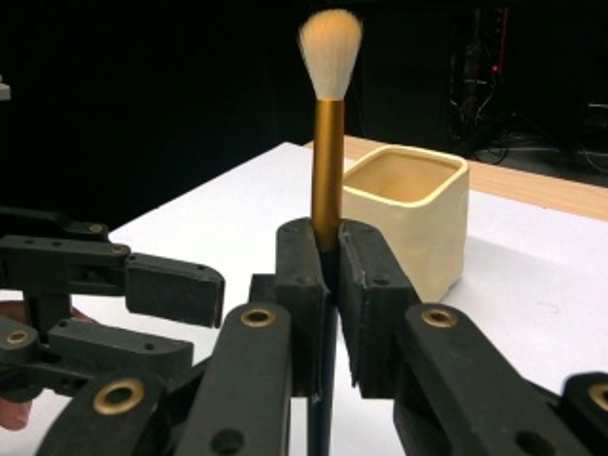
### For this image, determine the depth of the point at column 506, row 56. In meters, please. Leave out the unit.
1.859

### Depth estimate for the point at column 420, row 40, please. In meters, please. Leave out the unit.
1.525

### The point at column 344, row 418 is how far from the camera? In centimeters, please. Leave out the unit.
27.2

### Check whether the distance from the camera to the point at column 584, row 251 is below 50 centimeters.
Yep.

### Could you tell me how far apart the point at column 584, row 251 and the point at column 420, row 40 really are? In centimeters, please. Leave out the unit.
137.0

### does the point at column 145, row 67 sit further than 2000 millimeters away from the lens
Nope.

